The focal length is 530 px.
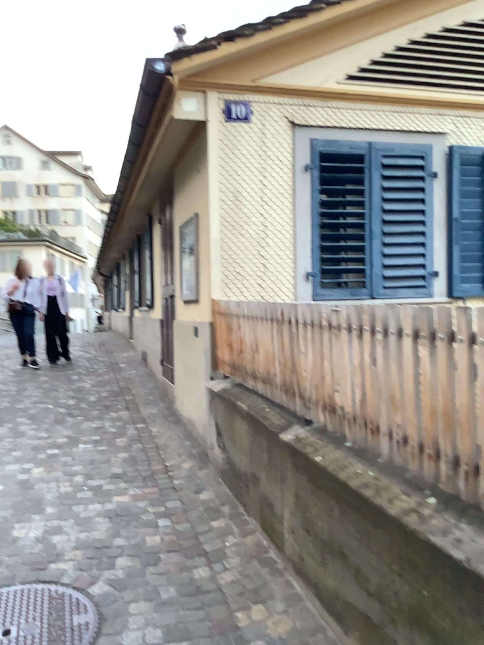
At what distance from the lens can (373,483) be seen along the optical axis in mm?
1837

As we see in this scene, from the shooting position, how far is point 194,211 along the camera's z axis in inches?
175

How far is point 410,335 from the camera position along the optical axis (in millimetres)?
1703

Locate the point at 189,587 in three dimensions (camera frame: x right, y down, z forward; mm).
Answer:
(-237, 1239, 2434)

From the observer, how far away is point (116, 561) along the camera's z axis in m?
2.62

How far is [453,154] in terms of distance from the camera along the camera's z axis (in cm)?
446

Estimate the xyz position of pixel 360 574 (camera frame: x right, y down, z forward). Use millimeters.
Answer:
(418, 907, 1869)

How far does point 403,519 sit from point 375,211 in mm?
3211

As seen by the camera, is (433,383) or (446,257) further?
(446,257)

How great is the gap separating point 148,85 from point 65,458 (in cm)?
290

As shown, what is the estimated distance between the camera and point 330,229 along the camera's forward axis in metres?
4.32

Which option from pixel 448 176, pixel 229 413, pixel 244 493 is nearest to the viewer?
pixel 244 493

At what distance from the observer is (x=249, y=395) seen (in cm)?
325

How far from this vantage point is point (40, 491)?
3.45 metres

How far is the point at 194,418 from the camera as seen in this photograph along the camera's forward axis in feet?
15.0

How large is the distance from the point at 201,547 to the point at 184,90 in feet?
10.5

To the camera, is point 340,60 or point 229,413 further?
point 340,60

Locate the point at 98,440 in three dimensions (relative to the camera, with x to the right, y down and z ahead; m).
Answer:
(-1.20, 1.06, 4.49)

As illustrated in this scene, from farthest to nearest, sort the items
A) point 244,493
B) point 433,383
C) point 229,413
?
point 229,413 → point 244,493 → point 433,383

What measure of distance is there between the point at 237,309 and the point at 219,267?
956 millimetres

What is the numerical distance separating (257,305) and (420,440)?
1.45m

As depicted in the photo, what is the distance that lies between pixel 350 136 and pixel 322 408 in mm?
2777

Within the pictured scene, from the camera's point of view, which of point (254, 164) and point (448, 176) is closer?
point (254, 164)
